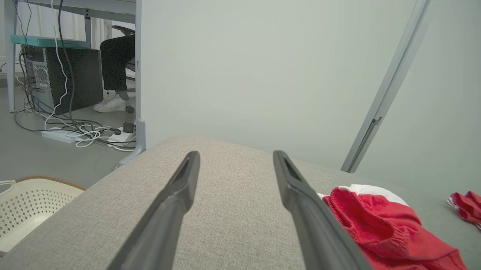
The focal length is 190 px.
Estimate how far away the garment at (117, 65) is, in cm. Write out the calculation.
Actual size: about 46.0 cm
Edge pixels: (117, 37), (117, 93)
Apparent size = 93 - 37 = 56 px
Distance = focal length * actual size / apparent size = 190 * 46.0 / 56 = 156.1 cm
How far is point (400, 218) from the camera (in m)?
0.258
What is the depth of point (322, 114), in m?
0.701
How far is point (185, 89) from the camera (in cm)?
74.3
